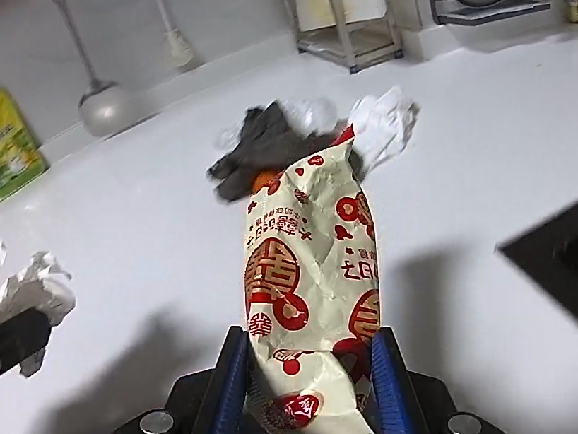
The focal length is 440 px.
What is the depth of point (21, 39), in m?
0.53
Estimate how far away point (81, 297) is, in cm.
31.0
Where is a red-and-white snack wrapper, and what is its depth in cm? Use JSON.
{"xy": [312, 310], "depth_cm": 12.7}
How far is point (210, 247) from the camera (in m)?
0.31
